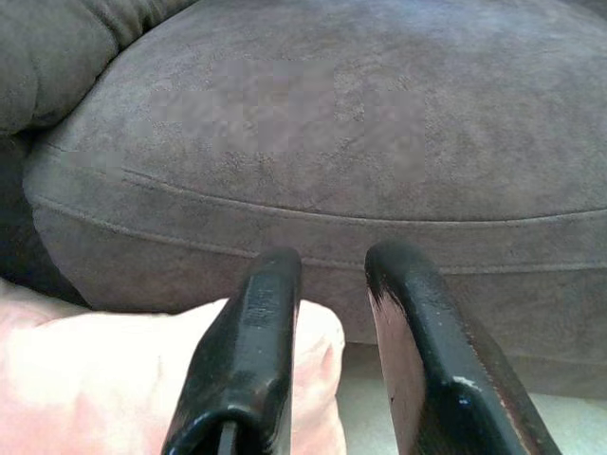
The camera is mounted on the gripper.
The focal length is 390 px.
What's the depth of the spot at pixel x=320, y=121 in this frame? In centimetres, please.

Roughly 26.4 cm

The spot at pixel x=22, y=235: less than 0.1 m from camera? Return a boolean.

False

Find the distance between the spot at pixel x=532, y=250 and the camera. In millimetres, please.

Roughly 263 mm

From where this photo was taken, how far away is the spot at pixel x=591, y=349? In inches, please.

Roughly 12.6 in

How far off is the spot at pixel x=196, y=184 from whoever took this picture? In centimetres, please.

Roughly 26.0 cm

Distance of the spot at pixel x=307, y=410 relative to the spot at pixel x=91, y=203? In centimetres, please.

Roughly 22.0 cm

